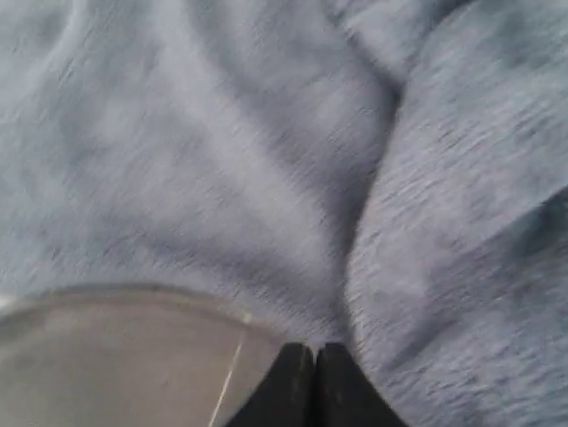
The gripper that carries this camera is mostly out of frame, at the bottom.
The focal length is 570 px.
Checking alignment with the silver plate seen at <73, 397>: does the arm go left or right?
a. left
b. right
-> a. left
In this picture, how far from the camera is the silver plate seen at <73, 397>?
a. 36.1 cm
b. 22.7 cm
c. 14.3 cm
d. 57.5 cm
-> b. 22.7 cm
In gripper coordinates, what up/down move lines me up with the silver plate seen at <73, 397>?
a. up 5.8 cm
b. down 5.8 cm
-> b. down 5.8 cm
